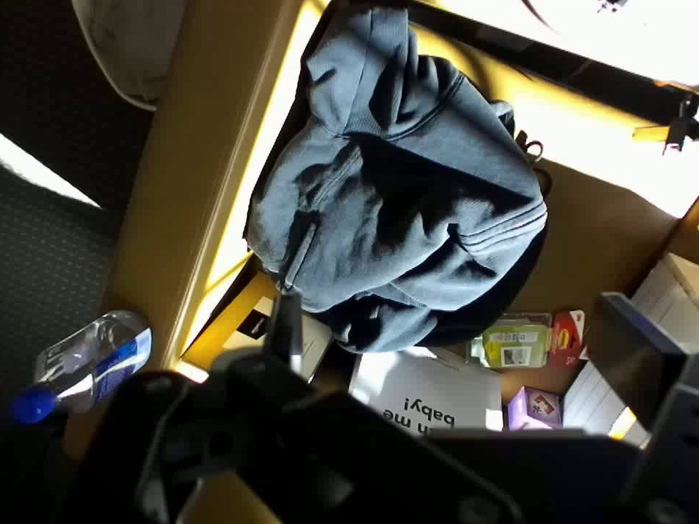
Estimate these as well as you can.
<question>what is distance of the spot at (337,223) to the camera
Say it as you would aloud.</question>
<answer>Six hundred fifty-seven millimetres.</answer>
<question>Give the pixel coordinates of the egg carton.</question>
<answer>No egg carton visible.</answer>
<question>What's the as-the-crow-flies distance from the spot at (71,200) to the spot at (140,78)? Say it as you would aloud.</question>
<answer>Five hundred thirty-seven millimetres.</answer>
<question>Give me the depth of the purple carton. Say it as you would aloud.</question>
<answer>Eight hundred sixty-eight millimetres.</answer>
